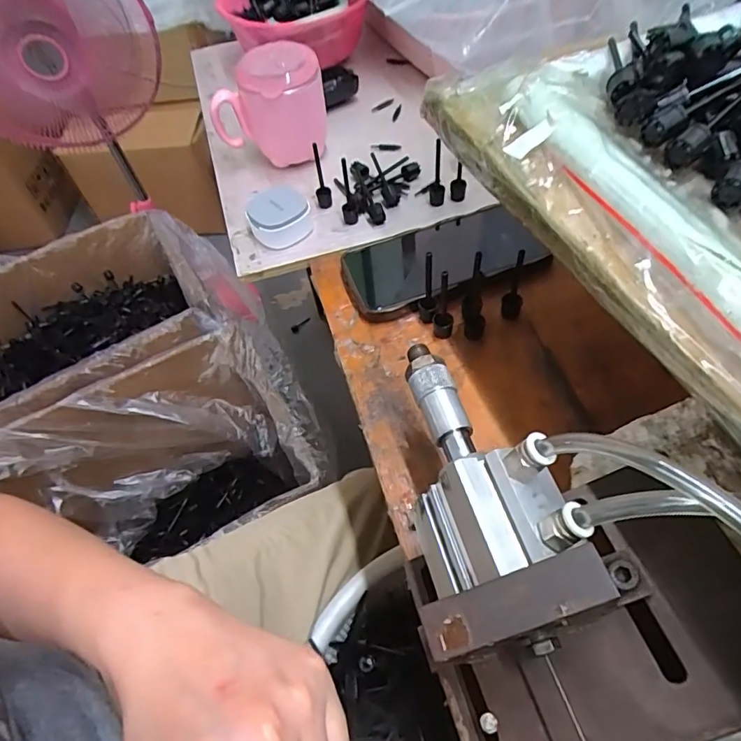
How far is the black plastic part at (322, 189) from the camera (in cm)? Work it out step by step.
Edge pixels: (317, 144), (322, 209)
Physical size ≈ 6.1 cm
Size in pixels = sqrt((322 - 317)^2 + (209 - 144)^2) = 65 px
Focal length ≈ 490 px
Distance = focal length * physical size / size in pixels = 490 * 6.1 / 65 = 46.0 cm
